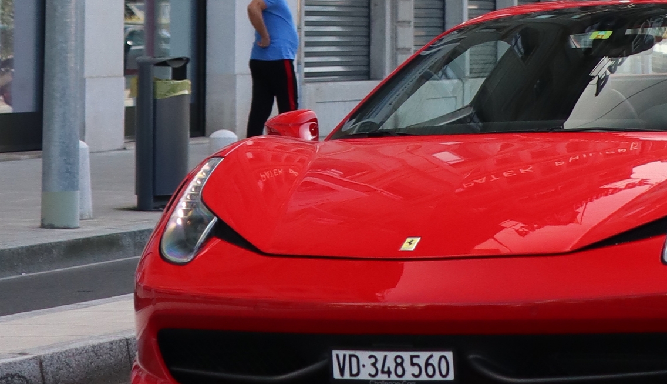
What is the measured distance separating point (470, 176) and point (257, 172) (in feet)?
2.19

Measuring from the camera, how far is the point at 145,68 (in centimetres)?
1319

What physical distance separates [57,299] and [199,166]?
422cm

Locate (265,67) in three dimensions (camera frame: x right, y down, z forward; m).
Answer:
(-0.59, -1.09, 16.44)

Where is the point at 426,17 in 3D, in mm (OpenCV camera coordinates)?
(1348, -2520, 26962)

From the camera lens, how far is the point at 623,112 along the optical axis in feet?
17.6

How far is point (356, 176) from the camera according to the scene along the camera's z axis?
5.03 meters

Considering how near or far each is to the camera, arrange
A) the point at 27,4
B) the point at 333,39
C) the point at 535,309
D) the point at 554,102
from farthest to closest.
the point at 333,39 > the point at 27,4 > the point at 554,102 > the point at 535,309

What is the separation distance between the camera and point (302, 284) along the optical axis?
453 centimetres

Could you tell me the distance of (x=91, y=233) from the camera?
11.6 m

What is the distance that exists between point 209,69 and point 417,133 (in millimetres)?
16880

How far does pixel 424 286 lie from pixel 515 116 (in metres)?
1.30

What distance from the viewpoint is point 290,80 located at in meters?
16.4

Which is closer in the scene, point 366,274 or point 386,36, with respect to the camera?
point 366,274

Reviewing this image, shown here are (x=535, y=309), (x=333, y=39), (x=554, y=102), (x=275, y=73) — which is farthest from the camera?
(x=333, y=39)

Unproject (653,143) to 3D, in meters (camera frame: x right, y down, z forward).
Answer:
(0.86, -0.13, 4.99)

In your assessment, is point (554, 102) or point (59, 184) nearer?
point (554, 102)

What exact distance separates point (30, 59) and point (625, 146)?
49.6 feet

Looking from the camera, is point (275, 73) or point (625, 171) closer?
point (625, 171)

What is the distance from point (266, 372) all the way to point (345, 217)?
0.44 metres

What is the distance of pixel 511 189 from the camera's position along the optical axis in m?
4.71

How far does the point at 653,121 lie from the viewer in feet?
17.3

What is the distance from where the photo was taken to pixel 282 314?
4520 mm
